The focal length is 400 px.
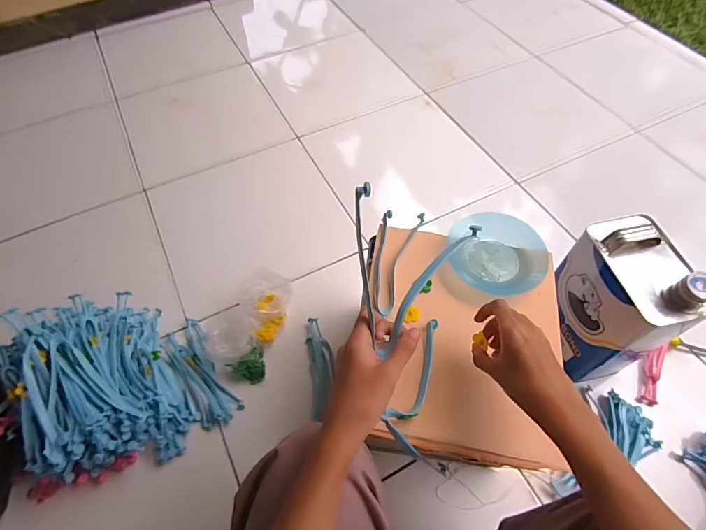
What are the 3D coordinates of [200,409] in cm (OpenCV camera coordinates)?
(-25.3, 24.0, 67.1)

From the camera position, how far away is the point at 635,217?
0.580 metres

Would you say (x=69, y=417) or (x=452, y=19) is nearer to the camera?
(x=69, y=417)

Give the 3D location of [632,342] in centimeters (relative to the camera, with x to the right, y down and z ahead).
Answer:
(37.6, 10.5, 54.3)

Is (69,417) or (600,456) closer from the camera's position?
(600,456)

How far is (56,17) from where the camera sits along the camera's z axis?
3.962ft

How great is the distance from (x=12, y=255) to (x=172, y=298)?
1.210 ft

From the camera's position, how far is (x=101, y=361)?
0.598 m

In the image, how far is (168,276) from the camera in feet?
2.661

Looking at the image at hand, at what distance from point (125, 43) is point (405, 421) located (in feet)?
4.725

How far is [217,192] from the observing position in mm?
994

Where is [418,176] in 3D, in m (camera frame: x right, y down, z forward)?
(0.174, -0.235, 1.072)

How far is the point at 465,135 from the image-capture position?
1.024 meters

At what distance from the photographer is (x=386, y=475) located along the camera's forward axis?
0.616m

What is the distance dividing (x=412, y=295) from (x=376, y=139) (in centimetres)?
78.6

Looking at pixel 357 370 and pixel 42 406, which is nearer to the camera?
pixel 357 370

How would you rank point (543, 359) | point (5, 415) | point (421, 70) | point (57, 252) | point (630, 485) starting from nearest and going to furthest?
point (630, 485)
point (543, 359)
point (5, 415)
point (57, 252)
point (421, 70)

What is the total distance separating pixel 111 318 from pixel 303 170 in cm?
55.0

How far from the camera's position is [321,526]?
305 mm

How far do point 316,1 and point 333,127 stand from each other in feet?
3.311

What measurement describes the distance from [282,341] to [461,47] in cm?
109.0

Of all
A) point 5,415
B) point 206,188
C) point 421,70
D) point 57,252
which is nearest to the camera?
point 5,415

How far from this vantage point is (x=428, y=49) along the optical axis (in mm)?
1301
